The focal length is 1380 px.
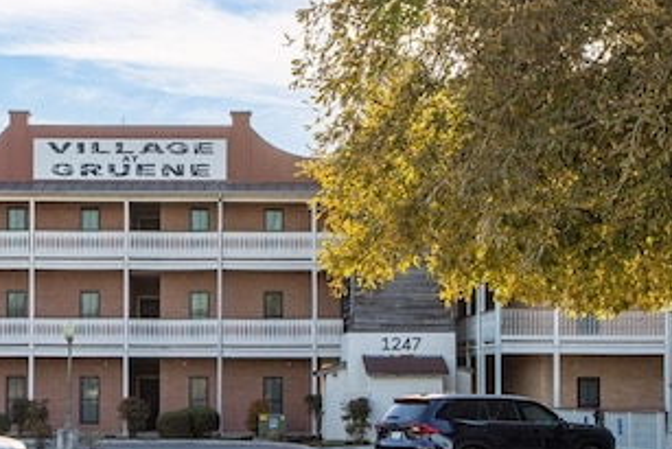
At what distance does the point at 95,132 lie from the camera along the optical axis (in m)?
51.1

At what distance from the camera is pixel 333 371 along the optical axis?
4633 cm

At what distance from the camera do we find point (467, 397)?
26016 millimetres

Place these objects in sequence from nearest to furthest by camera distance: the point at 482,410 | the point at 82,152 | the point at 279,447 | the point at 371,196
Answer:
the point at 371,196, the point at 482,410, the point at 279,447, the point at 82,152

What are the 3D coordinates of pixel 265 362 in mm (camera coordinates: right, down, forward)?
(-2579, 5093, 50665)

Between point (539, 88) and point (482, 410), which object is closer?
point (539, 88)

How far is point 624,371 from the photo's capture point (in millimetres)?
49402

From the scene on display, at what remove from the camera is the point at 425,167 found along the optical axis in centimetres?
986

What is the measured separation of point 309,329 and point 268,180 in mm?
5993

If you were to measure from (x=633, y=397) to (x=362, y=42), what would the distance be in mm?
40574

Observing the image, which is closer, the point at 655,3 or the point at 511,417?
the point at 655,3

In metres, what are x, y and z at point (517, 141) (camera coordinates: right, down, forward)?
(1.13, -0.52, 8.77)

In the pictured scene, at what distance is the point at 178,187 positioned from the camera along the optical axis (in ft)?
166

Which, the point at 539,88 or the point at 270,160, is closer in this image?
the point at 539,88

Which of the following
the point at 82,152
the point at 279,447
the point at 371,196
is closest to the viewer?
the point at 371,196

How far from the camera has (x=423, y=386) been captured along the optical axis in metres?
45.6

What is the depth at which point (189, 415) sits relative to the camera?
156 ft

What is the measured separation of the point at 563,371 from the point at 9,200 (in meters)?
21.0

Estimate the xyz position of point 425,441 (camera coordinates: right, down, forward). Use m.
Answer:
(1.65, 3.98, 25.30)

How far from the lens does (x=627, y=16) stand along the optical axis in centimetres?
863

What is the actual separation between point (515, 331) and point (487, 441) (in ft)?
70.2

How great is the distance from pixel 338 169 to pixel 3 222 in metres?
41.5

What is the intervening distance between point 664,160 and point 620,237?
1382 millimetres
